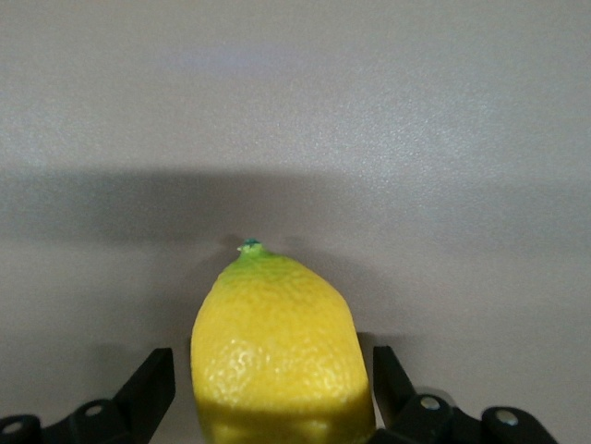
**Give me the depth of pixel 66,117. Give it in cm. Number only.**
14.2

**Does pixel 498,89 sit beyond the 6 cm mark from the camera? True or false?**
True.

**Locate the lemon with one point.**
271,342

